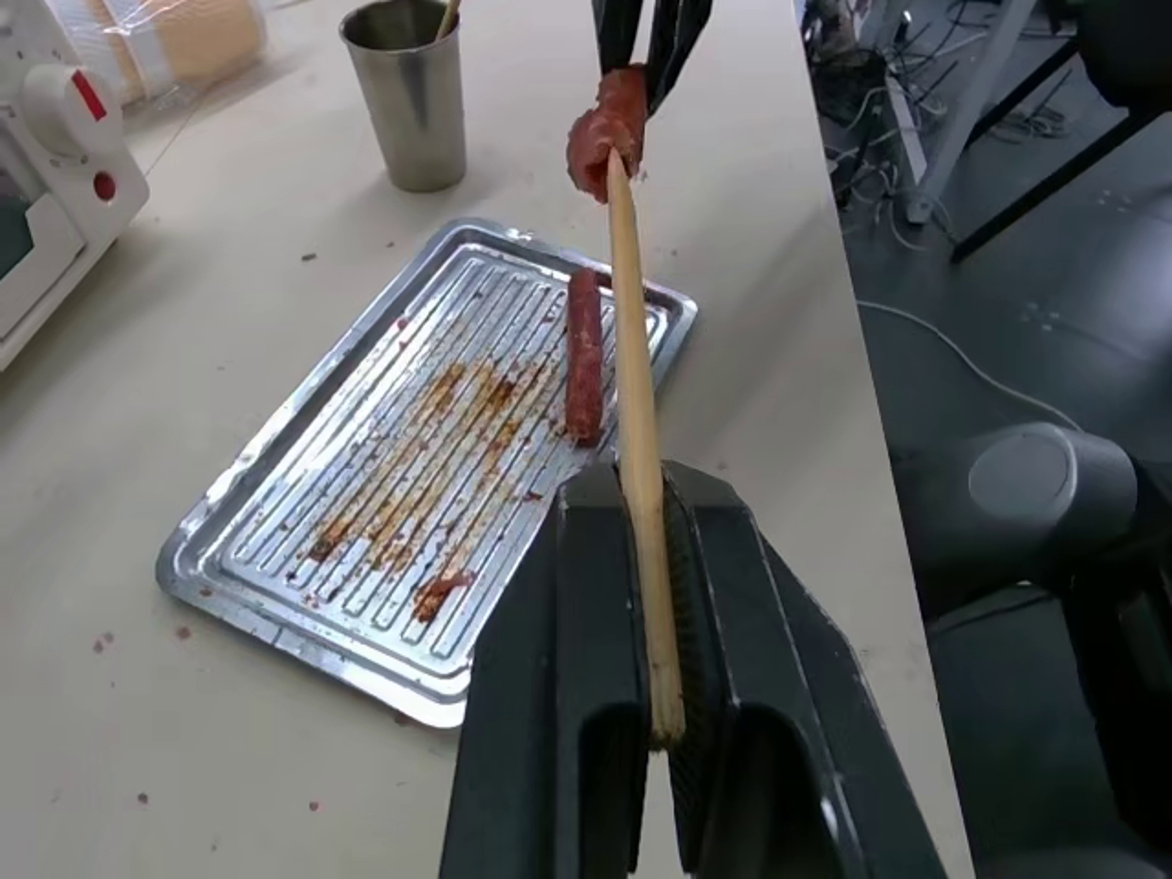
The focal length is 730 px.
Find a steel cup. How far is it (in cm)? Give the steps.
Position in the image: (407, 92)
Endpoints: (366, 98), (463, 94)
Span in pixels = sqrt((463 - 366)**2 + (98 - 94)**2) = 97 px
Physical span ~ 5.2 cm
Distance = focal length * physical span / span in pixels = 730 * 5.2 / 97 = 39.1 cm
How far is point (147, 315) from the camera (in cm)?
37.1
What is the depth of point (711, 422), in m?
0.316
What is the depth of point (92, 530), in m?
0.295
